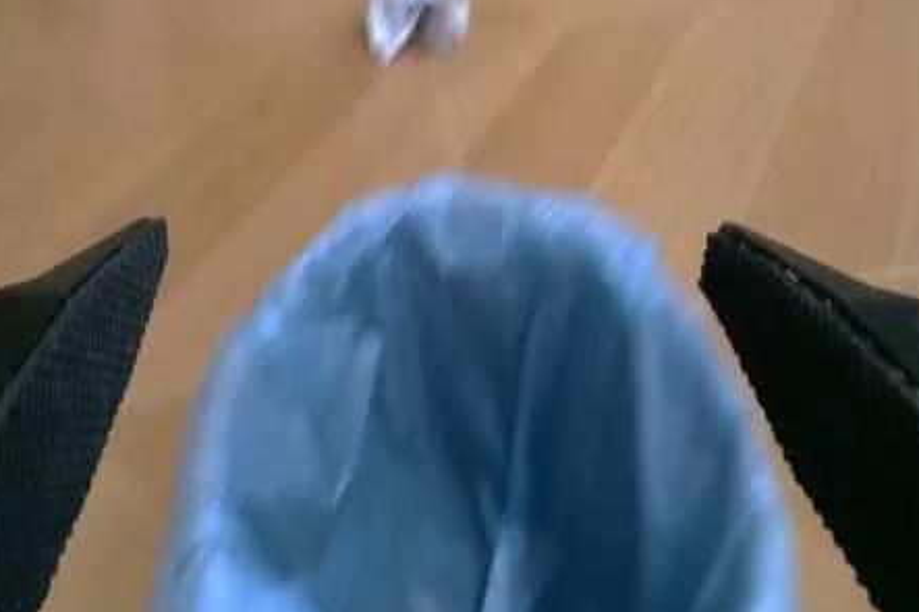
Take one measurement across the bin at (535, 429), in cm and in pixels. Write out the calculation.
True size ≈ 24.6 cm
Edge pixels: (193, 426), (753, 431)
Size in the image = √((753 − 193)² + (431 − 426)²) = 560 px
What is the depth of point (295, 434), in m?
0.366
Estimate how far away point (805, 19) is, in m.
0.911
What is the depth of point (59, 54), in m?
0.922
